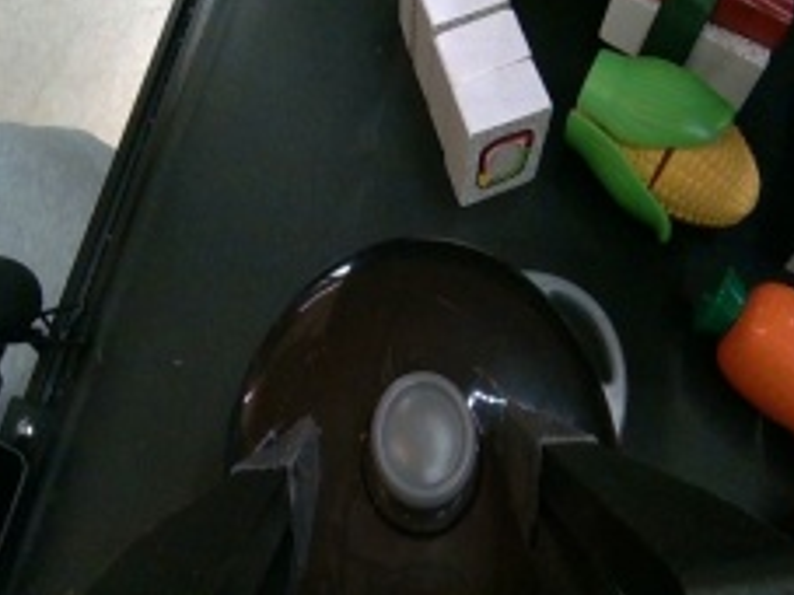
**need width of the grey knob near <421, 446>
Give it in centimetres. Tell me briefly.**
Just about 3.2 cm.

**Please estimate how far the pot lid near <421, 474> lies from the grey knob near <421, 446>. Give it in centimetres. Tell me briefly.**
Around 0.6 cm, point to point.

